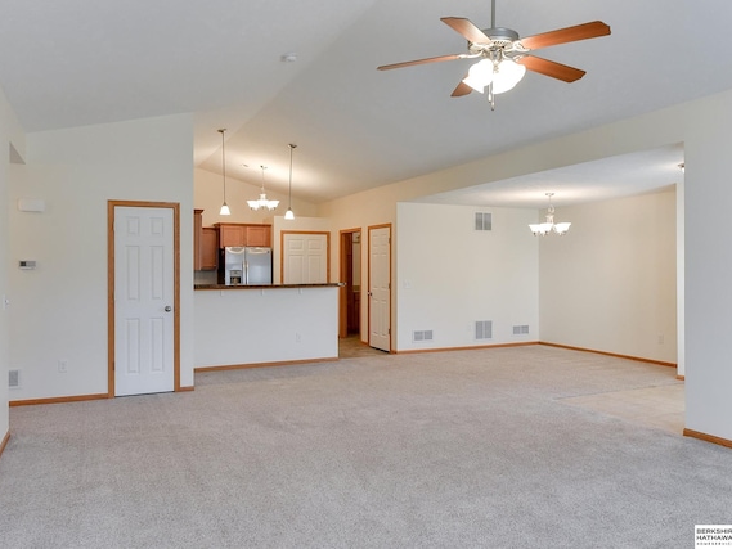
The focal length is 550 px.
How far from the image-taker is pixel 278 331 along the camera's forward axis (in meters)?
7.23

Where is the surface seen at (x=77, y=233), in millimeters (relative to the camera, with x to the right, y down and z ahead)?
(-2744, -392, 5327)

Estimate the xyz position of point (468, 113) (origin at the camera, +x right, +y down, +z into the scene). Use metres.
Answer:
(1.00, -1.55, 5.33)

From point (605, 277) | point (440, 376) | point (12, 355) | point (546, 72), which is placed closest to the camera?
point (546, 72)

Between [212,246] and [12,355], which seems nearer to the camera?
[12,355]

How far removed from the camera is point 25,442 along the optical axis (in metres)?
4.05

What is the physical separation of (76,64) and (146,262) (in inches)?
89.5

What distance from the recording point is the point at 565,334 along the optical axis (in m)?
8.73

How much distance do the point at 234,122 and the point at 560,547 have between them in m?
5.76

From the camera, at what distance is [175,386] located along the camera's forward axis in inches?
224

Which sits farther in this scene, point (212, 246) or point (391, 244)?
point (212, 246)

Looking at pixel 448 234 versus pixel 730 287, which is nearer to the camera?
pixel 730 287

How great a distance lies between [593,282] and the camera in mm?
8215

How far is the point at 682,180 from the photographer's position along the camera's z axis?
6.16 meters

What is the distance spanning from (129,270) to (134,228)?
42cm

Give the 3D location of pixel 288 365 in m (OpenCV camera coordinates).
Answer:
(-1.00, 1.18, 7.19)

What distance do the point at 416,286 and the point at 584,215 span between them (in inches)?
110

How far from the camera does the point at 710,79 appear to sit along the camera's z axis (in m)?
3.74

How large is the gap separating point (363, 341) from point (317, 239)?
7.11ft

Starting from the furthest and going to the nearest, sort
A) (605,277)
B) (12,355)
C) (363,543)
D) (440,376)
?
(605,277), (440,376), (12,355), (363,543)

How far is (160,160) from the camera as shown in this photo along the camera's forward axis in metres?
5.61

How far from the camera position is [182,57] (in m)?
4.02

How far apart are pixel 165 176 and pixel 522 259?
5832 millimetres
